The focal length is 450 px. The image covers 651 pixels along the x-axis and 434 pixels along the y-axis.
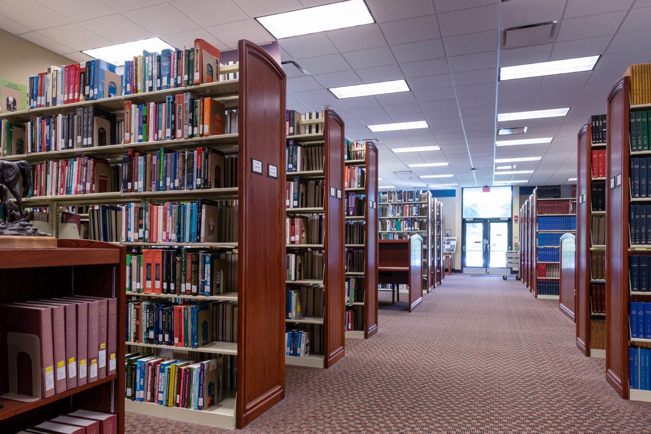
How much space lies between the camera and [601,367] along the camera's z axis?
167 inches

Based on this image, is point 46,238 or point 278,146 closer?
point 46,238

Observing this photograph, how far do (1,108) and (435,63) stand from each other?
16.9 feet

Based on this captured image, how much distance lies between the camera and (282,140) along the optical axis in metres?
3.38

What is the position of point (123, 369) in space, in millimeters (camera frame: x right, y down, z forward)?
(-843, 635, 1799)

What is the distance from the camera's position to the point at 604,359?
15.1 ft

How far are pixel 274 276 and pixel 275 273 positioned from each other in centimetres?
2

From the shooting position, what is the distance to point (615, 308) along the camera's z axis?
3637 millimetres

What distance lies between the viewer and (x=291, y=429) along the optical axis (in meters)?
2.67

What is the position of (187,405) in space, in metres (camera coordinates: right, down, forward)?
(-0.89, 1.22, 2.80)

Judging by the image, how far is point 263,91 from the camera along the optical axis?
3.10 meters

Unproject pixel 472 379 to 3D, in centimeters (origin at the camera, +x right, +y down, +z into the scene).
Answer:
(122, 136, 377)

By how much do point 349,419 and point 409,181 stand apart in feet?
50.4

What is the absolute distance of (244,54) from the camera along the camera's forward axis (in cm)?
286

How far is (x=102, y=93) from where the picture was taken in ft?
11.2

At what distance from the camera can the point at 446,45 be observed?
5.91 metres

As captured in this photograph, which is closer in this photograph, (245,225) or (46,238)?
(46,238)

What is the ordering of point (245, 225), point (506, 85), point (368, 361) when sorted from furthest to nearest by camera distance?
point (506, 85) > point (368, 361) > point (245, 225)

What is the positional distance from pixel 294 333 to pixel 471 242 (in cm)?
1618

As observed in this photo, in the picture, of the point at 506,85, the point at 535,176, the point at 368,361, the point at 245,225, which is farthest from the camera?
the point at 535,176

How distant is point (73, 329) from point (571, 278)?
6.75 m

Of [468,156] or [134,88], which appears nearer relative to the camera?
[134,88]

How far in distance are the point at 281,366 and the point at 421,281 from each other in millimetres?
5795
